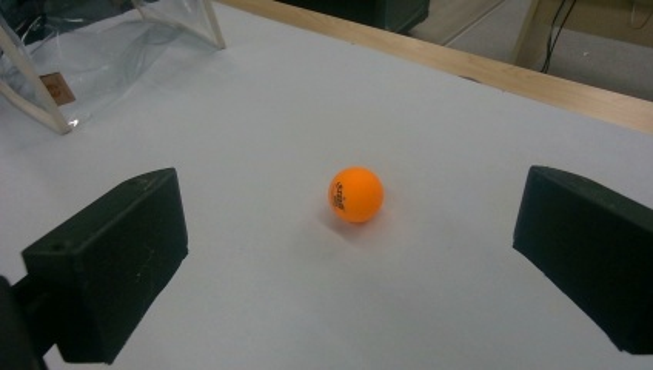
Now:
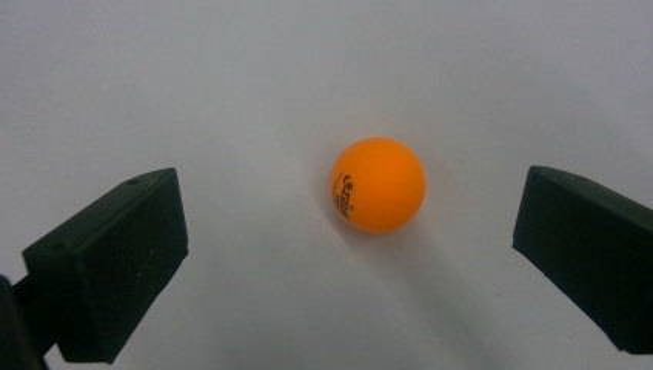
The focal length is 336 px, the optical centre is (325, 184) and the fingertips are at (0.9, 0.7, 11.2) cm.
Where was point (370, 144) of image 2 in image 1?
[350, 168]
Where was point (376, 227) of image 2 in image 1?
[360, 215]
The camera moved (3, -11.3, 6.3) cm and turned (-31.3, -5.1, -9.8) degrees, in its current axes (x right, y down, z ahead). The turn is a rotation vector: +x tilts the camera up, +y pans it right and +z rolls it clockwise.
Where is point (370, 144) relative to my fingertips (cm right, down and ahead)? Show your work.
Match in image 1: (350, 168)
Lens distortion: small
With the camera's turn undone = (350, 168) rotated by (31.3, 5.1, 9.8) degrees = (410, -34)
Disparity in y = -34 − 144 = -178 px
Pixels from centre = -34 − 184 = -218 px
Depth = (focal length × move down − pixels from centre × move ahead) ÷ disparity = (336 × (-11.3) − (-218) × 6.3) ÷ (-178) = (-3796.8 − (-1373.4)) ÷ (-178) = -2423.4 ÷ (-178) = 13.6 cm
Right of the camera = (x − centre x) × depth ÷ focal length = (370 − 325) × 13.6 ÷ 336 = 1.8 cm
Down from the camera = (y − centre y) × depth ÷ focal length = (144 − 184) × 13.6 ÷ 336 = -1.6 cm
From the fingertips = (right, down, depth) − fingertips = (1.8, -1.6, 13.6) − (0.9, 0.7, 11.2) = (0.9, -2.3, 2.4) cm
Between the fingers? no
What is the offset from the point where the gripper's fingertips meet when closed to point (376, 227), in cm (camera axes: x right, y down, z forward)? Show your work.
Match in image 1: (360, 215)
Lens distortion: small
With the camera's turn undone = (360, 215) rotated by (31.3, 5.1, 9.8) degrees = (407, 29)
Disparity in y = 29 − 227 = -198 px
Pixels from centre = 29 − 184 = -155 px
Depth = (focal length × move down − pixels from centre × move ahead) ÷ disparity = (336 × (-11.3) − (-155) × 6.3) ÷ (-198) = (-3796.8 − (-976.5)) ÷ (-198) = -2820.3 ÷ (-198) = 14.2 cm
Right of the camera = (x − centre x) × depth ÷ focal length = (376 − 325) × 14.2 ÷ 336 = 2.2 cm
Down from the camera = (y − centre y) × depth ÷ focal length = (227 − 184) × 14.2 ÷ 336 = 1.8 cm
From the fingertips = (right, down, depth) − fingertips = (2.2, 1.8, 14.2) − (0.9, 0.7, 11.2) = (1.3, 1.1, 3.0) cm
Between the fingers? no
